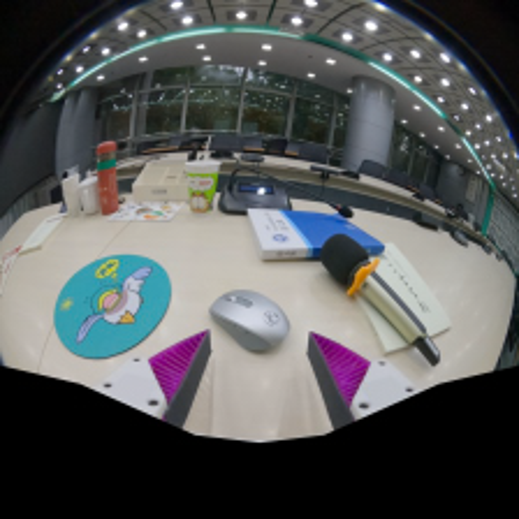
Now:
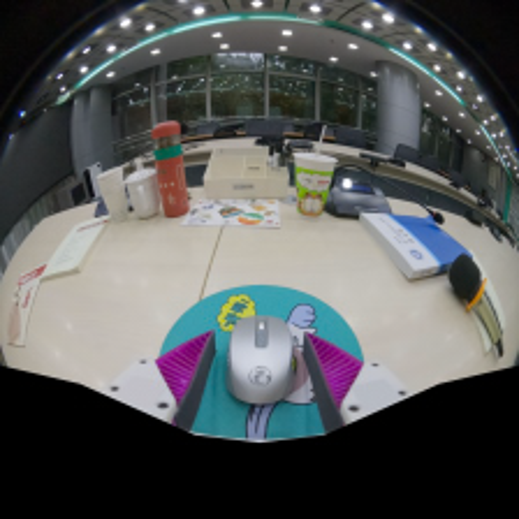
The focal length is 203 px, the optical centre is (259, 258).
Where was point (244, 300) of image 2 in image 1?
[114, 262]
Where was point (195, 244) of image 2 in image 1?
[109, 231]
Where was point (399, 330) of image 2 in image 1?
[219, 295]
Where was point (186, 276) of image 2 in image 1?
[94, 249]
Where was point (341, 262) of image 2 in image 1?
[199, 244]
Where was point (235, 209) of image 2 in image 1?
[147, 209]
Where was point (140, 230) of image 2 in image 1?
[83, 223]
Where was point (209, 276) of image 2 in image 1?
[105, 249]
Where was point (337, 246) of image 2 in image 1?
[205, 233]
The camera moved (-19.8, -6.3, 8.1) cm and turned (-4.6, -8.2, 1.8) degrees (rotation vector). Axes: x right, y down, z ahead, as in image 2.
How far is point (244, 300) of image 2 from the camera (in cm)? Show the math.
Match in image 1: (114, 262)
Lens distortion: too large to triangulate
Depth ≈ 25.3 cm
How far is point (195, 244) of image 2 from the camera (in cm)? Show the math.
Match in image 1: (109, 231)
Lens distortion: too large to triangulate
Depth ≈ 35.5 cm
